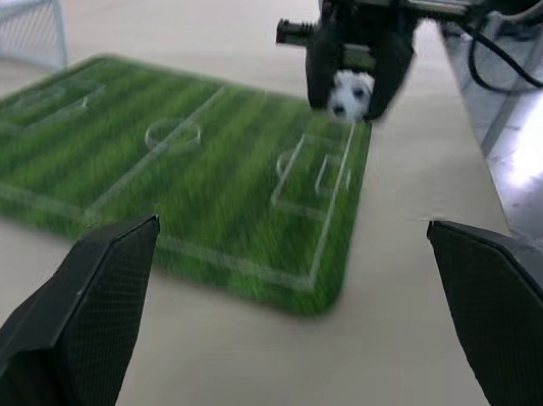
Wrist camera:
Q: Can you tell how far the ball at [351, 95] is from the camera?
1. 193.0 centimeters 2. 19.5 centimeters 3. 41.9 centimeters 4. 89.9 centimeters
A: 2
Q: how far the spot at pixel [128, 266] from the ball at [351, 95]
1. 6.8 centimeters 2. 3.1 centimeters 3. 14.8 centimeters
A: 3
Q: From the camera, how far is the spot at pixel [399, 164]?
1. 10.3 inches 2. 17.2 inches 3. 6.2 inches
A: 1
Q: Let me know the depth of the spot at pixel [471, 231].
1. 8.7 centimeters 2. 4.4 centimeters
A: 1
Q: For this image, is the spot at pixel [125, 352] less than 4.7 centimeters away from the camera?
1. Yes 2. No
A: 2
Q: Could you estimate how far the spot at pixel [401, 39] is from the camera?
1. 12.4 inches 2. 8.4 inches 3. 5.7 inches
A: 2
